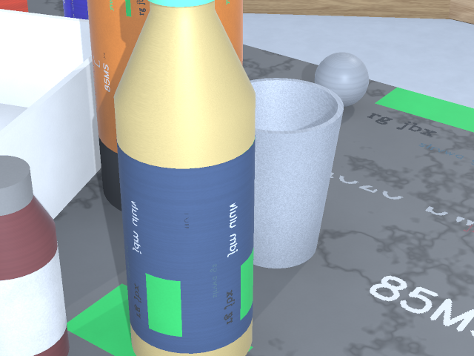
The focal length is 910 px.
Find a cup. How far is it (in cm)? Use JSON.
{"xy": [292, 167], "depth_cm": 45.9}
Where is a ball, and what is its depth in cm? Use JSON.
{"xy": [344, 76], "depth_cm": 64.9}
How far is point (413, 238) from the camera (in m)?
0.525
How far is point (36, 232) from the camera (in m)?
0.394
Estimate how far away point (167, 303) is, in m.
0.404
